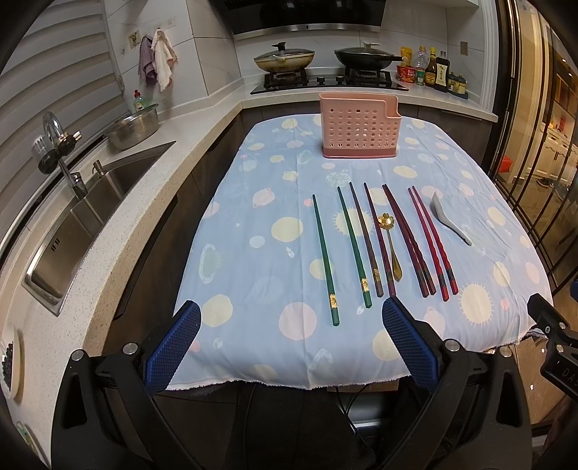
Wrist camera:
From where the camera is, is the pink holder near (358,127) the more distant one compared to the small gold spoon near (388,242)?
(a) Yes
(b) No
a
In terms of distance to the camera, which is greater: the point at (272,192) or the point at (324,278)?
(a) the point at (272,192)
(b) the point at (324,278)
a
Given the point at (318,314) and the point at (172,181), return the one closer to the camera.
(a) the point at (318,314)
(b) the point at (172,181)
a
